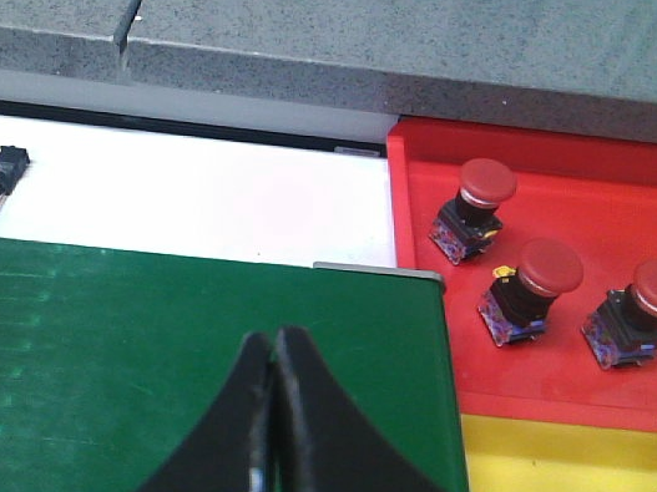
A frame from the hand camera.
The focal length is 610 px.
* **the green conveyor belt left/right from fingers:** 0.115 metres to the left
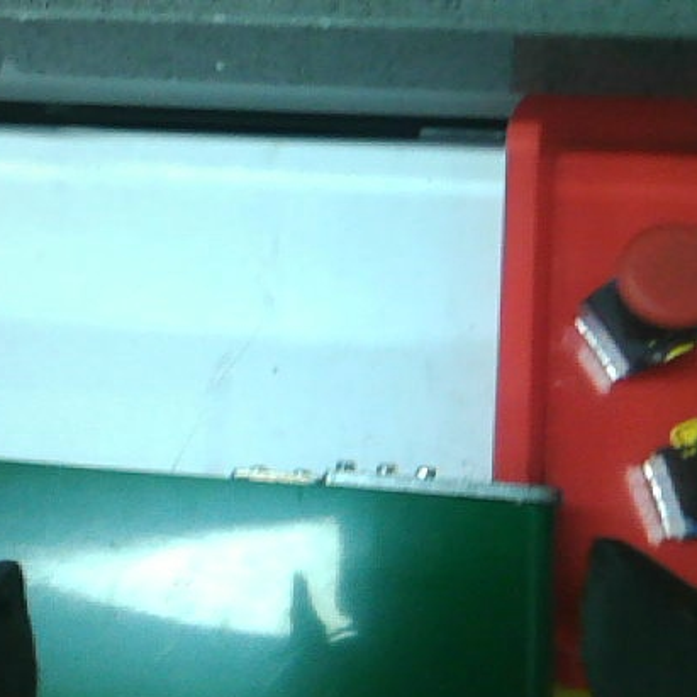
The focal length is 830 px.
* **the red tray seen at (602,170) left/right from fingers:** 0.136 metres to the right
